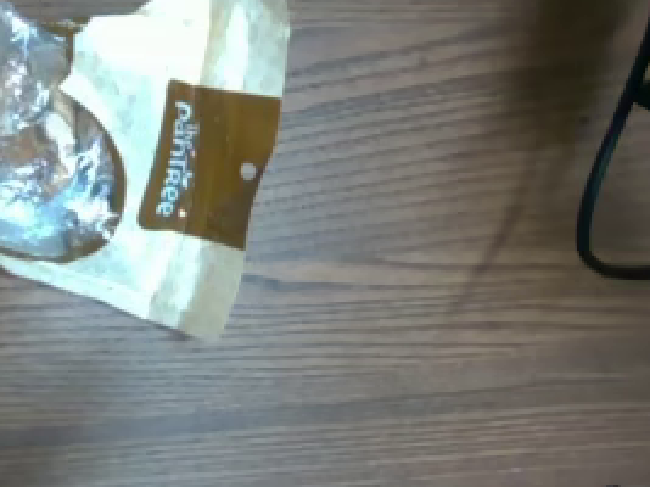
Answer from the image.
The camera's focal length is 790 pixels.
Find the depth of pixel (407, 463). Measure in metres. 0.421
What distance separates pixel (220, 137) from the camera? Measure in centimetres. 36.8
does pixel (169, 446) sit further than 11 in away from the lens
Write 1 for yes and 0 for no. 1
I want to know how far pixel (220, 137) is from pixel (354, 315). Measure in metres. 0.116
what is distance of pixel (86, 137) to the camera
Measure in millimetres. 343
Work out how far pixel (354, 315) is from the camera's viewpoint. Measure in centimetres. 41.6
